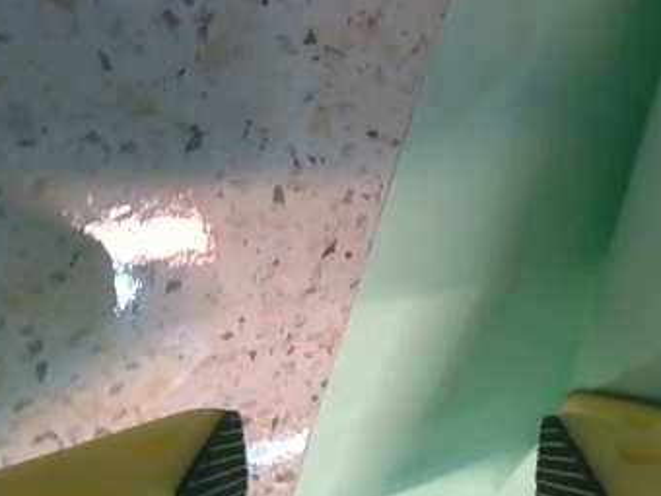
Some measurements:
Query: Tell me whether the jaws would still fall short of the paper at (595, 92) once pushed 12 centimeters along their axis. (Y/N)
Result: N.
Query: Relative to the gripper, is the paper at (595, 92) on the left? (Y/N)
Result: N.
